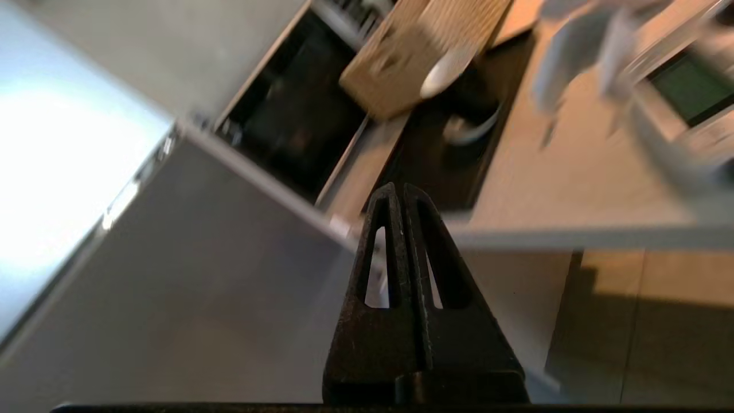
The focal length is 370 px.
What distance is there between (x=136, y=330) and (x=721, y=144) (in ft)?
2.142

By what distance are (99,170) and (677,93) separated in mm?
614

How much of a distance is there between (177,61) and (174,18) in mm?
136

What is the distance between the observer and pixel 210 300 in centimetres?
54.9

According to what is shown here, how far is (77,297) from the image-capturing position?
0.457 meters

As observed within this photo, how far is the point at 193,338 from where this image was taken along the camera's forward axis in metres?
0.534

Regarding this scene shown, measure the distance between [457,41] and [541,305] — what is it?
782 mm

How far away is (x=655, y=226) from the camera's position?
0.315 meters

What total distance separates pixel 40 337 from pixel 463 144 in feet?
2.073

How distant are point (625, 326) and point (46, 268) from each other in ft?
4.297

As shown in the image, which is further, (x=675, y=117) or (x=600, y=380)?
(x=600, y=380)

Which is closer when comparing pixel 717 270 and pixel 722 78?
pixel 722 78

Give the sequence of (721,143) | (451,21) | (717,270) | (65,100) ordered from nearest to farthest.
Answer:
1. (721,143)
2. (65,100)
3. (451,21)
4. (717,270)

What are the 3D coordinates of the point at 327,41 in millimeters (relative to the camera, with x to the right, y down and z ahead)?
(-94, -401, 880)

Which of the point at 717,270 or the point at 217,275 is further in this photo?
the point at 717,270

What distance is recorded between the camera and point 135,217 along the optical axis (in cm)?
49.1

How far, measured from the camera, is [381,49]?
72.9 cm

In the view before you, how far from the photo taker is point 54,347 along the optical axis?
44.1 cm

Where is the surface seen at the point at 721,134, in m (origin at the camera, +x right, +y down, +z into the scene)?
(0.265, -0.054, 0.267)

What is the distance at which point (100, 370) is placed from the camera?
0.467m

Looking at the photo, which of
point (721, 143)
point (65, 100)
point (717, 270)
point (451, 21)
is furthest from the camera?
point (717, 270)

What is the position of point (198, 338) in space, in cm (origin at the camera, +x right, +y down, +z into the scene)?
(-24.7, 19.3, 53.8)

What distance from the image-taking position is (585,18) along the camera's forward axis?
1.652 ft
